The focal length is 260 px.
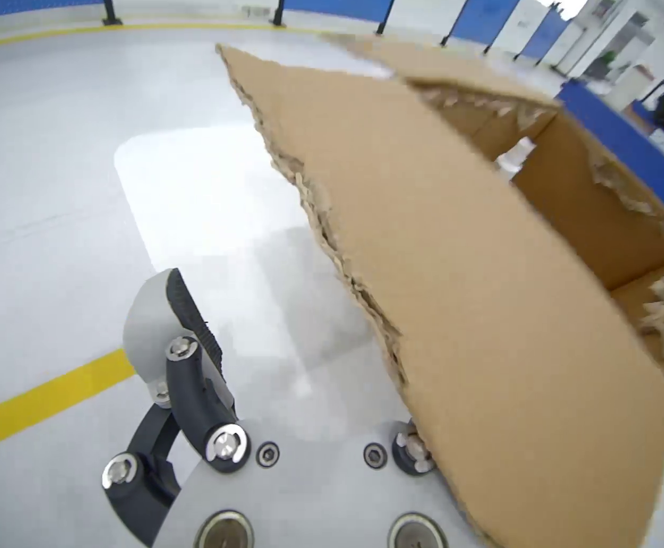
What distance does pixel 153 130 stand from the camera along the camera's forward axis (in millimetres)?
1190

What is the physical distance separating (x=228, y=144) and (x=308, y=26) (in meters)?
3.333

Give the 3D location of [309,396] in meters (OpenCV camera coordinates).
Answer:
(-0.017, 0.095, 0.195)

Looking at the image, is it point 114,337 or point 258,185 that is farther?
point 114,337

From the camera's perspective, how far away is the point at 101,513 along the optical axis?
0.541 meters

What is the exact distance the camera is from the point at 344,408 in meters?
0.200

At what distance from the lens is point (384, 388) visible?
22.1 cm

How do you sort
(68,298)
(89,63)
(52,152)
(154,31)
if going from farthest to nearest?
(154,31) → (89,63) → (52,152) → (68,298)

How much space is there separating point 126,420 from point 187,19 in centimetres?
288.7

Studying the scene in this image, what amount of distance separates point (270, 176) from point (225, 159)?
0.187 feet

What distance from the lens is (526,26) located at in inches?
175.64

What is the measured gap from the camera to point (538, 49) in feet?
17.063

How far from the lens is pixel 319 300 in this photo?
245 mm

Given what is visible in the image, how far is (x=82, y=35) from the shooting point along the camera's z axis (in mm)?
1441

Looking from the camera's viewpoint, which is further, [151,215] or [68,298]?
[68,298]

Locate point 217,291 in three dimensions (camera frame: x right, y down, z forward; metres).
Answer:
(-0.098, 0.015, 0.215)

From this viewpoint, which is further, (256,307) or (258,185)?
(258,185)

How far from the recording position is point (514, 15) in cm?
408.4

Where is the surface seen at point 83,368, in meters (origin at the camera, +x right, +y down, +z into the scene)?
(-0.746, 0.284, 0.685)

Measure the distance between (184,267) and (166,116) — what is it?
1535 mm

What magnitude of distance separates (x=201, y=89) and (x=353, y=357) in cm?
191.6

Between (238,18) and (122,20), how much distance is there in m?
0.977

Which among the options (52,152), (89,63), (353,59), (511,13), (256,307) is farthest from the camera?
(511,13)
